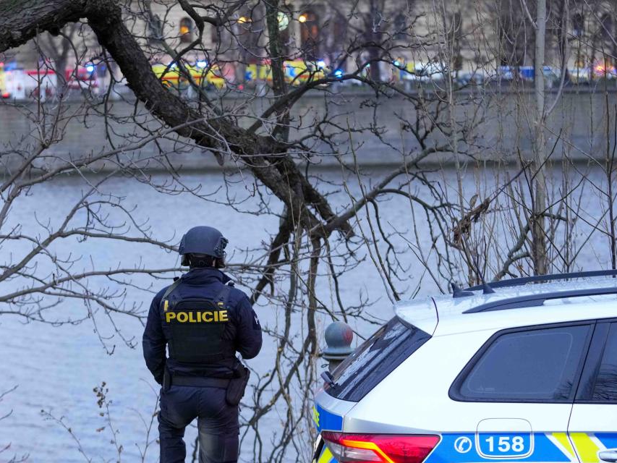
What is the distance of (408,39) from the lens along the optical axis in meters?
20.9

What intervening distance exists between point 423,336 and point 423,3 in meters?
9.85

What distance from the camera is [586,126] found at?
16.3 metres

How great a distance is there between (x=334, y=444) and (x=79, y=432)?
676 inches

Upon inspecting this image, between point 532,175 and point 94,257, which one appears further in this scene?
point 94,257

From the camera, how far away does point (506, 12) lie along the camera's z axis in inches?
552

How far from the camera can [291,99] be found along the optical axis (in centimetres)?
1824

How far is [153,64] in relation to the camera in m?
19.8

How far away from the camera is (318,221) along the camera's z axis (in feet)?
57.7

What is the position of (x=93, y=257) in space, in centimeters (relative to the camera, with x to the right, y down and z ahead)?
(-517, 64, 4323)

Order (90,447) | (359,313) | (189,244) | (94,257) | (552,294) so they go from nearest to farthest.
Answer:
(552,294), (189,244), (359,313), (90,447), (94,257)

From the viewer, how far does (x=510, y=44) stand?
1354cm

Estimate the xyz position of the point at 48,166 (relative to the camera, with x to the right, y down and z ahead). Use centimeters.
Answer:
(-206, -51, 1424)

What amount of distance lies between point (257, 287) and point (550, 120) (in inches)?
169

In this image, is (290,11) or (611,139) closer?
(290,11)

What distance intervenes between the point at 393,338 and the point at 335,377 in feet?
1.29

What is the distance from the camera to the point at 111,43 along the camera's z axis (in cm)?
1469

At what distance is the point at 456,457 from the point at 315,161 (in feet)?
33.9

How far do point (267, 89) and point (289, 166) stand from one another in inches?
33.7

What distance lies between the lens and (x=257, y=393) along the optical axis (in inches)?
729

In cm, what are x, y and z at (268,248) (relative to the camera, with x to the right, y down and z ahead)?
(-38, 16, 1696)

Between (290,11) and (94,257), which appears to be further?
(94,257)

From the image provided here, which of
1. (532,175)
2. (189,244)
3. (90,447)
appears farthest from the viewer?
(90,447)
